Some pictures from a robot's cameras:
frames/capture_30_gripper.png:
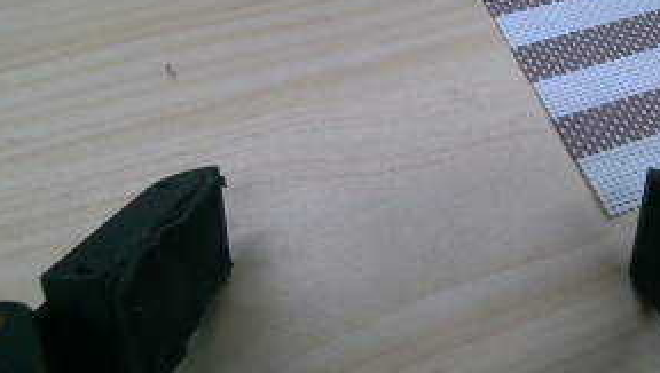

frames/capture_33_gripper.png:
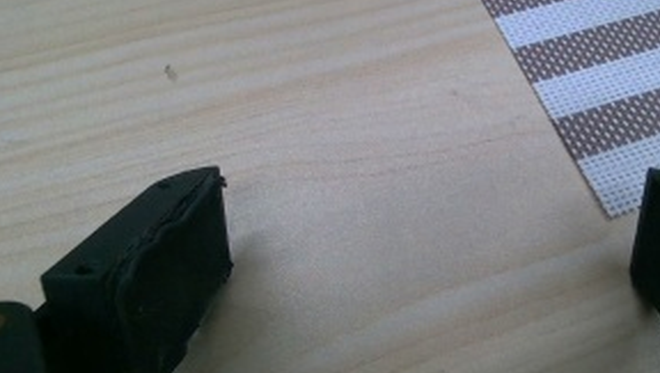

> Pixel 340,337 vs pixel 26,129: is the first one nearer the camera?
Yes
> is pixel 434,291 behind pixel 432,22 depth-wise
No
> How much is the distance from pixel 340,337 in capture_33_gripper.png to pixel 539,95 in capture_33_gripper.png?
Around 7.3 centimetres
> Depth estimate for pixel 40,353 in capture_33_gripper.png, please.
Around 5.6 centimetres
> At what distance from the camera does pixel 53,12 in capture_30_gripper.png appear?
Around 14.3 centimetres
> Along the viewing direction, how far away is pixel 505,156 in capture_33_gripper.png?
Around 10.9 centimetres
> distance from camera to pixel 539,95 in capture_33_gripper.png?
Around 11.6 centimetres
